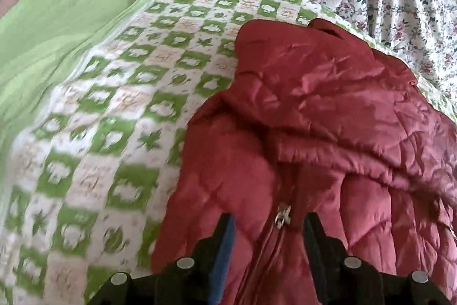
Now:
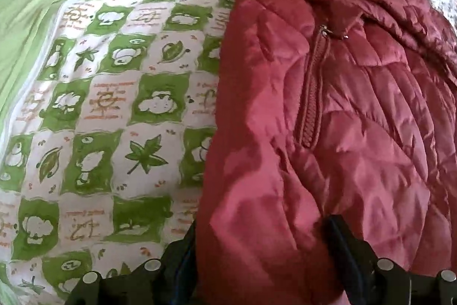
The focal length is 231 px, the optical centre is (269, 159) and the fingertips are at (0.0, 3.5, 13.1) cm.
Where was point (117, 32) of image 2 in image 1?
[64, 198]
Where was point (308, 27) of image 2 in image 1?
[257, 224]
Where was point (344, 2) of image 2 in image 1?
[318, 164]
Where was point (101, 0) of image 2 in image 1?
[50, 141]
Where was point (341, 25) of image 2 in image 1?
[303, 207]
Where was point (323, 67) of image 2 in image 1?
[264, 281]
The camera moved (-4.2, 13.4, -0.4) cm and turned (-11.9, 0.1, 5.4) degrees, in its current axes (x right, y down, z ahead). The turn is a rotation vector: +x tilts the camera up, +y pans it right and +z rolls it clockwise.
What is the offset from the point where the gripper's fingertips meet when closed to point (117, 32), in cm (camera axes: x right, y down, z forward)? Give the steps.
Same point in image 1: (64, 198)
Lens distortion: too large to triangulate
Depth ≈ 14.9 cm
Right of the camera ≈ -13.5 cm
Down from the camera ≈ -11.3 cm
Offset = (right, down, depth) - fingertips = (-13.5, -11.3, 14.9) - (0.0, 3.5, 13.1) = (-13.5, -14.8, 1.8) cm
If I closed now, would that point be between the fingertips? no
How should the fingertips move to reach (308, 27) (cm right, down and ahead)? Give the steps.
Same point in image 1: (257, 224)
Lens distortion: too large to triangulate
Depth ≈ 18.8 cm
Right of the camera ≈ 3.7 cm
Down from the camera ≈ -12.4 cm
Offset = (right, down, depth) - fingertips = (3.7, -12.4, 18.8) - (0.0, 3.5, 13.1) = (3.7, -15.9, 5.7) cm
If I closed now, would that point be between the fingertips? no
